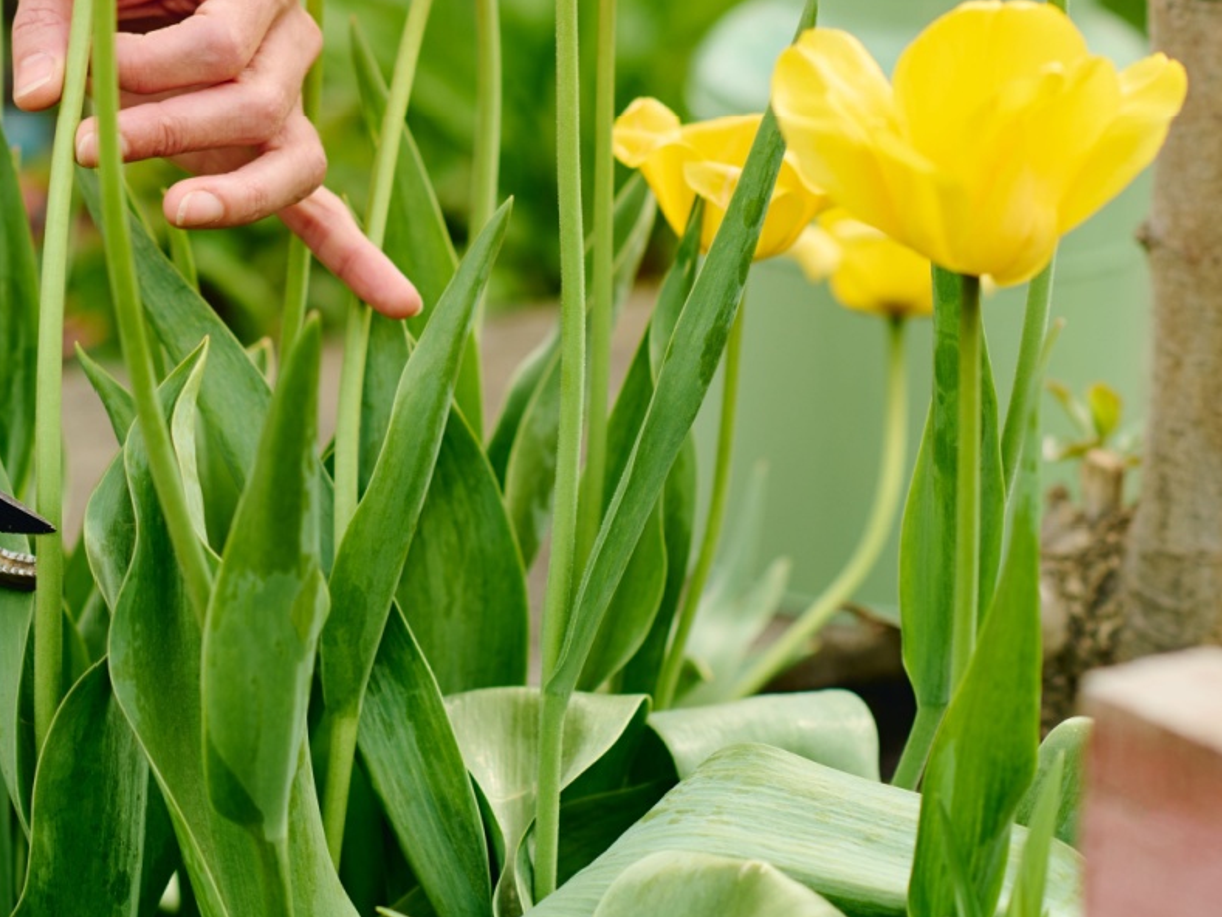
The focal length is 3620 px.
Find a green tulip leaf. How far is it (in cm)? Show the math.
Location: (268, 612)
Edges: (243, 821), (313, 319)
Span in pixels = √((313 - 243)² + (821 - 319)²) = 507 px
True span ≈ 13.1 cm
Distance from the camera = focal length · true span / span in pixels = 3620 · 13.1 / 507 = 93.5 cm
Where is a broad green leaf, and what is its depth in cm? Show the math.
Location: (672, 406)
Edges: (558, 694), (776, 120)
Span in pixels = √((776 - 558)² + (694 - 120)²) = 614 px
True span ≈ 17.1 cm
Distance from the camera = focal length · true span / span in pixels = 3620 · 17.1 / 614 = 100.8 cm
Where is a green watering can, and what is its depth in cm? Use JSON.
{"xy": [835, 340], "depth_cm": 160.5}
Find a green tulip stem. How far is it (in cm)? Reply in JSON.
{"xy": [567, 305], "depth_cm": 99.9}
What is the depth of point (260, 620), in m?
0.936
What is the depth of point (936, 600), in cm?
99.2
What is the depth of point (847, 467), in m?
1.605
